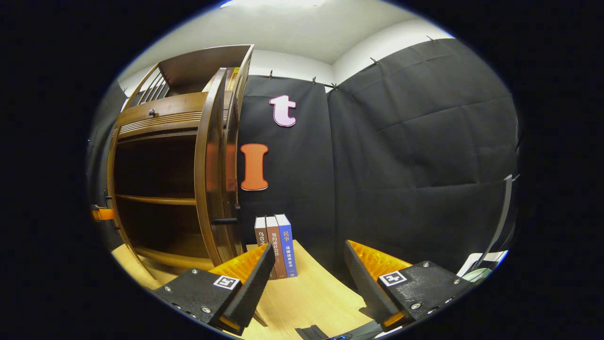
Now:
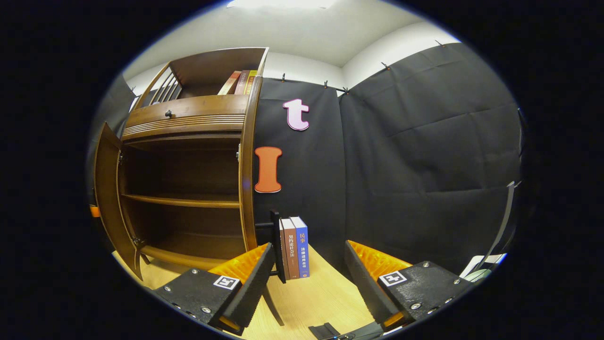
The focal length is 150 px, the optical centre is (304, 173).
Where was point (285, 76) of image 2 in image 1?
[272, 73]
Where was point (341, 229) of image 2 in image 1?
[332, 227]
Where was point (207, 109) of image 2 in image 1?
[189, 106]
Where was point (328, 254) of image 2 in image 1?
[319, 252]
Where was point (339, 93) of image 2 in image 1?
[327, 89]
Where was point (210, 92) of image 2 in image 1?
[195, 90]
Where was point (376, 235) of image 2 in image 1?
[367, 232]
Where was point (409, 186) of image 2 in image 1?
[399, 181]
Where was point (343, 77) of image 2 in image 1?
[333, 73]
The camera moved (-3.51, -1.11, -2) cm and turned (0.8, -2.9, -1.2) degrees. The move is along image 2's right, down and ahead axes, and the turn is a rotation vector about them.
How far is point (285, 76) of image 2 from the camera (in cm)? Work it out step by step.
Same point in image 1: (272, 73)
Lens distortion: too large to triangulate
Depth by eye ≈ 115.7 cm
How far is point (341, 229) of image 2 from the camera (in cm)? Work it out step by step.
Same point in image 1: (332, 227)
Lens distortion: too large to triangulate
Depth by eye ≈ 104.5 cm
